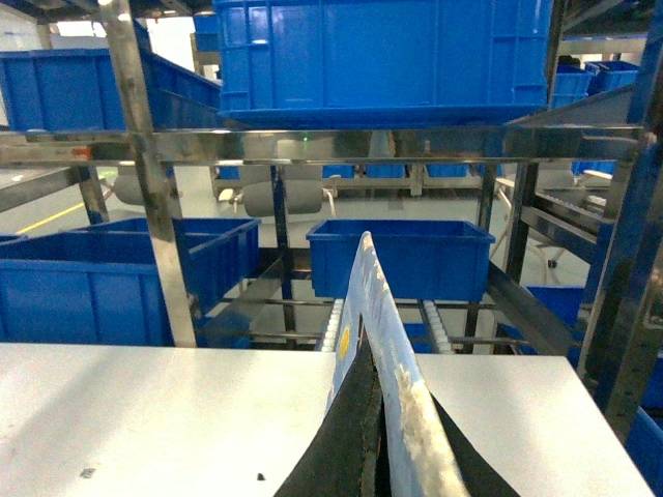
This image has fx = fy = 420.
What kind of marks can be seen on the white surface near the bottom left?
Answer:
There are a few small dark spots or smudges on it.
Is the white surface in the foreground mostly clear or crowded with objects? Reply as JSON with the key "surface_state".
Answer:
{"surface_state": "mostly clear"}
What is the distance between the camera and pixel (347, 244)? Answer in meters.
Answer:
1.055m.
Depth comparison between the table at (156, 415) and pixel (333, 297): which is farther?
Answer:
Pixel (333, 297).
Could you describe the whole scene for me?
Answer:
A pale, flat work surface fills the foreground, with a dark gripper and a whitish-blue, pointed piece reaching in from the bottom. Behind it stands a metal shelving frame holding several blue bins on different levels. The background behind the rack is light coloured.
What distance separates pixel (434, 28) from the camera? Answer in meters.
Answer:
0.499m.
